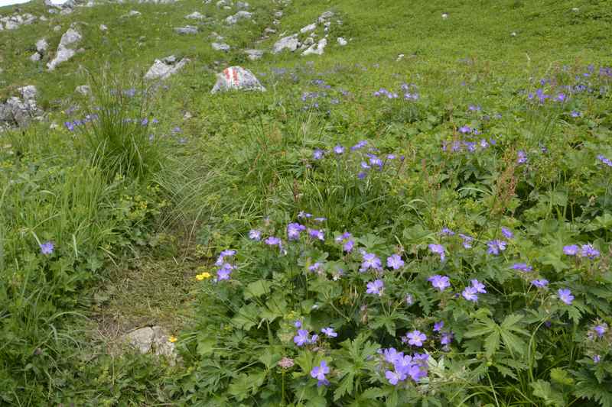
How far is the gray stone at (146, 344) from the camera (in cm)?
286.2
